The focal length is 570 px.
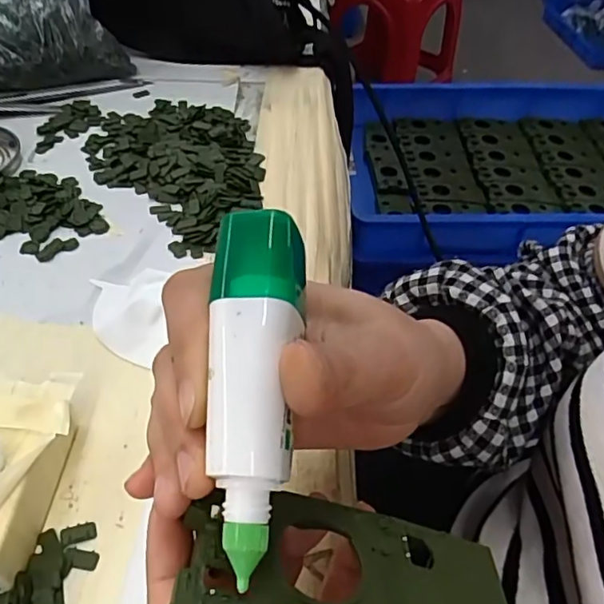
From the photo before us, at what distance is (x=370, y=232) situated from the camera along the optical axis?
729mm

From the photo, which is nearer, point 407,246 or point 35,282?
point 35,282

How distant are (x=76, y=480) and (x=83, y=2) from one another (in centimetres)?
40.7

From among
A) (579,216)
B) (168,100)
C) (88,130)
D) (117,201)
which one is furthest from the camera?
(579,216)

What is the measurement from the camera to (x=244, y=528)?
14.2 cm

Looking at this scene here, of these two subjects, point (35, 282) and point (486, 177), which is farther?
point (486, 177)

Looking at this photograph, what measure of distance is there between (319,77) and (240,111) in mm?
94

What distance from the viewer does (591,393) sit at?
0.261 m

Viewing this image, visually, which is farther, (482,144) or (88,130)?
(482,144)

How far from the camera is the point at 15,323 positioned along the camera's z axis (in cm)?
29.7

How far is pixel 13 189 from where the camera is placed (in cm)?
36.7

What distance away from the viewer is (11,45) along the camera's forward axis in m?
0.445

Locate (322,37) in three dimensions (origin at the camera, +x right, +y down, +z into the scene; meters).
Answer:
(0.017, -0.251, 0.558)

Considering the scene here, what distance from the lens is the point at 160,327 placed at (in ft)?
0.984

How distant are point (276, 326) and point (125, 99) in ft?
1.311

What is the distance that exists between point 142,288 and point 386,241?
0.485m

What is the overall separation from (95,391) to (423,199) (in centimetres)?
65.2

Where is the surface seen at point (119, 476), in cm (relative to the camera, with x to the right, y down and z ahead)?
(-8.2, 7.8, 24.2)

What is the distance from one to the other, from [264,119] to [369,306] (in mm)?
289

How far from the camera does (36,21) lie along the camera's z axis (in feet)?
1.461

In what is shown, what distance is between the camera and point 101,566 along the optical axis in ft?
0.705

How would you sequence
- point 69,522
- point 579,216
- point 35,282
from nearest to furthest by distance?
point 69,522 → point 35,282 → point 579,216

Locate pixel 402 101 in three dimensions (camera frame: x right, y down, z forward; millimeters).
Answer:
(162, -330, 975)
